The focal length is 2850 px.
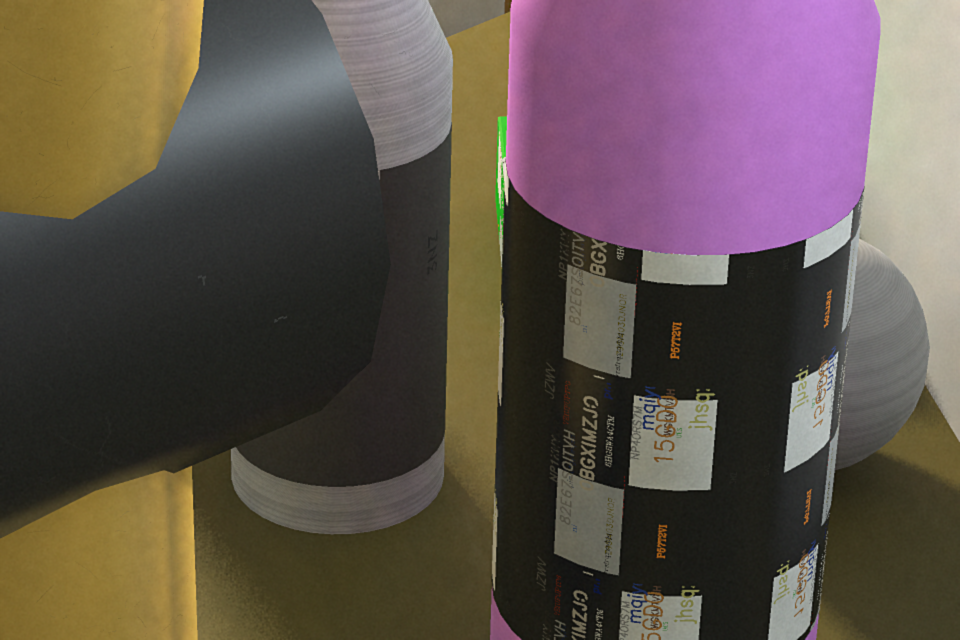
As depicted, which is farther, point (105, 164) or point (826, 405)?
point (826, 405)

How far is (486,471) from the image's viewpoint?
0.772 meters

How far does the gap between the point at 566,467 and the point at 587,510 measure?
1.0 cm

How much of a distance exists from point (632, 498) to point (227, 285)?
0.504ft

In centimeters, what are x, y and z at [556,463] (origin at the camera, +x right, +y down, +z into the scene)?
(1.6, 3.1, 61.0)

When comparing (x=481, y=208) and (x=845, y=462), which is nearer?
(x=845, y=462)

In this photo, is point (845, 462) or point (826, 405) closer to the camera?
point (826, 405)

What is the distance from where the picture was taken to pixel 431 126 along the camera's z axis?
0.698m

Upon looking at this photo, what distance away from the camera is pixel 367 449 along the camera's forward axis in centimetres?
73.3

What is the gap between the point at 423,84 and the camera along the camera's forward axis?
690 mm

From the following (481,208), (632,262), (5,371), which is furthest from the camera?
(481,208)

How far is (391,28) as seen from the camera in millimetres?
684

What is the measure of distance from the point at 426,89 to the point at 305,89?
207mm

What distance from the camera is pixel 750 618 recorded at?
625 millimetres

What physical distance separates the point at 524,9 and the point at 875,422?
21.1 centimetres

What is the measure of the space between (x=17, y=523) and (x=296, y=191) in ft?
0.241

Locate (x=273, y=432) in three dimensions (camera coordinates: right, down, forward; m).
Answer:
(-0.053, 0.029, 0.734)

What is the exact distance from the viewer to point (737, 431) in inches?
23.48

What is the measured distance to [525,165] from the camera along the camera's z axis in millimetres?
587

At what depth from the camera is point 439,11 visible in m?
2.512

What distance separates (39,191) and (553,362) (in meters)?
0.173

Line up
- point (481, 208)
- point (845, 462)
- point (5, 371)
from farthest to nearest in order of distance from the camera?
point (481, 208) → point (845, 462) → point (5, 371)

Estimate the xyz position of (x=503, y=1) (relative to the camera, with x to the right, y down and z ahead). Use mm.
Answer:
(21, -287, 2571)
